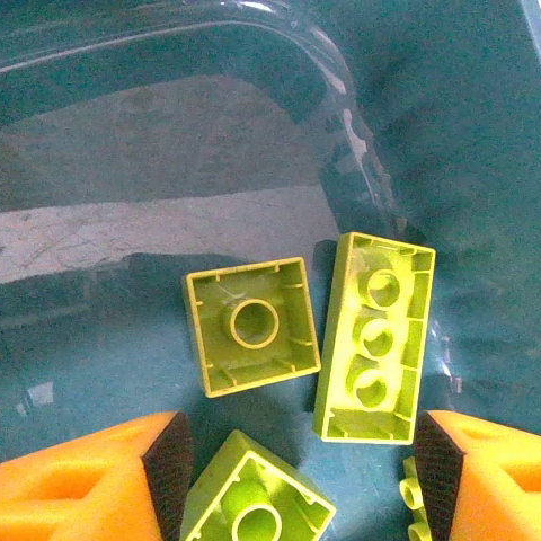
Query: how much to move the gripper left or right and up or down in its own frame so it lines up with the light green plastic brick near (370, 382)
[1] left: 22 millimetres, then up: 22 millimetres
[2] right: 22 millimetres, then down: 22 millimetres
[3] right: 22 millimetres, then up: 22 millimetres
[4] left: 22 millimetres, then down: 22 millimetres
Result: [2] right: 22 millimetres, then down: 22 millimetres
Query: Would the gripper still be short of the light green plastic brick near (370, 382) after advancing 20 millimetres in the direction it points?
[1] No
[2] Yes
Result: [2] Yes
